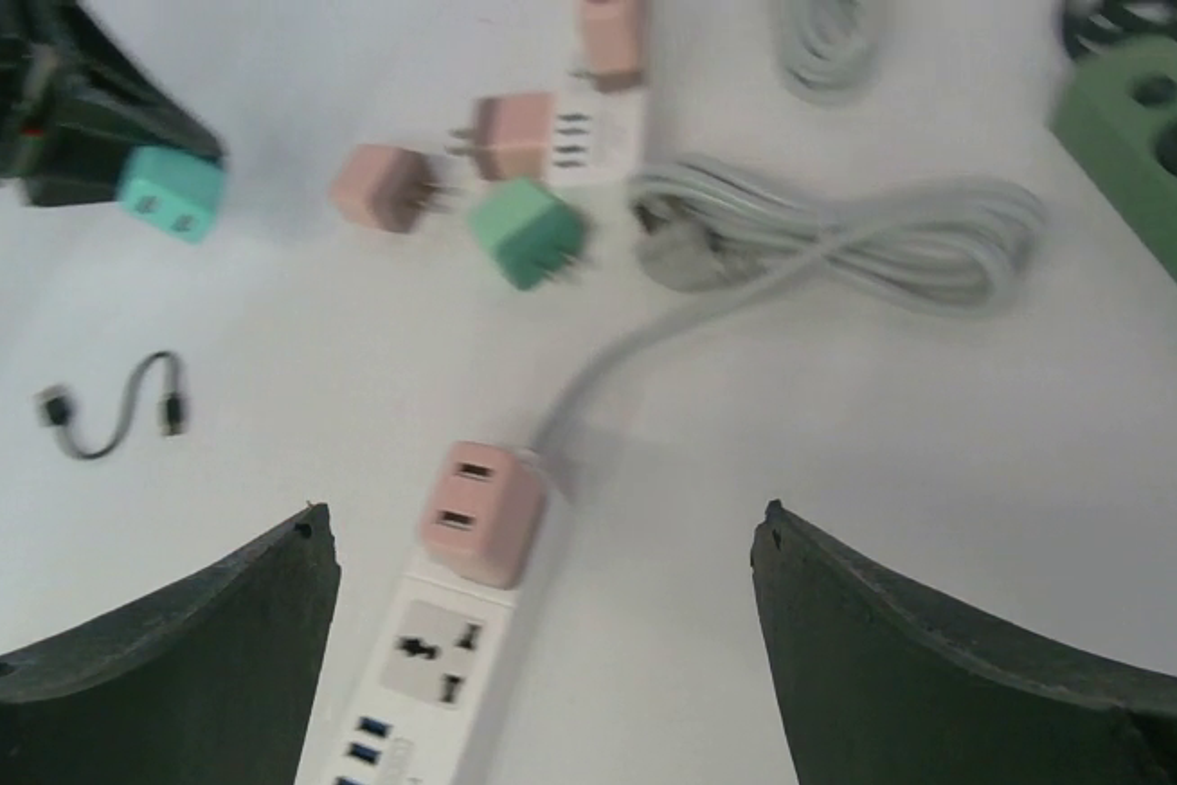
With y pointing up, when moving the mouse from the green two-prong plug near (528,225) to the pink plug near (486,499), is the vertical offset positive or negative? negative
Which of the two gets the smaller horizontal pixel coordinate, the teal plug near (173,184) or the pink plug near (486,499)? the teal plug
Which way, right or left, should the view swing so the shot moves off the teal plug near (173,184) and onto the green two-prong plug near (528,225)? right
